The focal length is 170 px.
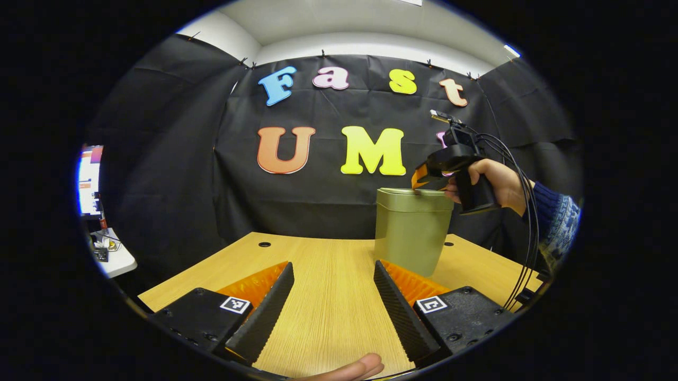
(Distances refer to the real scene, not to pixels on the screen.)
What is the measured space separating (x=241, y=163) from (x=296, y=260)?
0.59 meters

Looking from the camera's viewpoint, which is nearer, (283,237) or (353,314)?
(353,314)

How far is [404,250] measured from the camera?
37.0 cm

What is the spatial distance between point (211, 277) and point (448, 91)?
1.57 meters

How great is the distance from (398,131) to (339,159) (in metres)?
0.38

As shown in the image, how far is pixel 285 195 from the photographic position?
76.4cm

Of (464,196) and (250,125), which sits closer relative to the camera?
(464,196)

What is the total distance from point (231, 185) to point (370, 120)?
2.692ft

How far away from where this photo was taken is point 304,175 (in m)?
0.78

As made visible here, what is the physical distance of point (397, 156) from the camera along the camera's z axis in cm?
83.1

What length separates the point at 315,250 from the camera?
60.1cm

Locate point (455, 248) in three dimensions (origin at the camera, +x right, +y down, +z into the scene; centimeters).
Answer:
(50.3, 25.6, 55.4)

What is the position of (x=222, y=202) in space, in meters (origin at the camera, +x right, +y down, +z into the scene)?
(-0.581, 0.039, 0.723)

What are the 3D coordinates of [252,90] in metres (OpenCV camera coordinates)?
(-0.510, -0.725, 0.748)

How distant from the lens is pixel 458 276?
0.35 m

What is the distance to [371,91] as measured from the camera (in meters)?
0.81

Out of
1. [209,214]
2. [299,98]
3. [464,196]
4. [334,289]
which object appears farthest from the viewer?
[299,98]

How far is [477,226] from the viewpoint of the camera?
0.73 m

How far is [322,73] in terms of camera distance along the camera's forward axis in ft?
2.56

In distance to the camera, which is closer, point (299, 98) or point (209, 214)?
point (209, 214)

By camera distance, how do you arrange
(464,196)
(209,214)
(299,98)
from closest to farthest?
1. (464,196)
2. (209,214)
3. (299,98)

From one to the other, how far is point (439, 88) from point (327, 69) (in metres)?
0.75

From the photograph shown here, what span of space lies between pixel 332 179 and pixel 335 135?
0.26 meters
